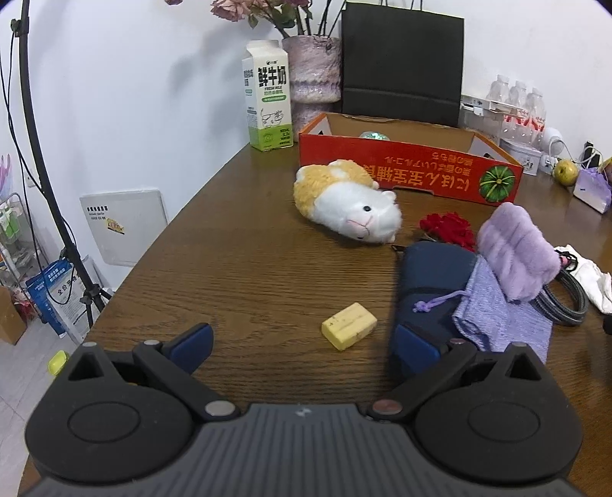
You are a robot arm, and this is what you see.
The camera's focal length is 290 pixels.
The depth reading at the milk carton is 44.3 centimeters.
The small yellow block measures 2.3 centimeters across.
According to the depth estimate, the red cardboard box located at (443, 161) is 33.1 centimeters from the camera.
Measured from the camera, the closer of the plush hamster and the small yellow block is the small yellow block.
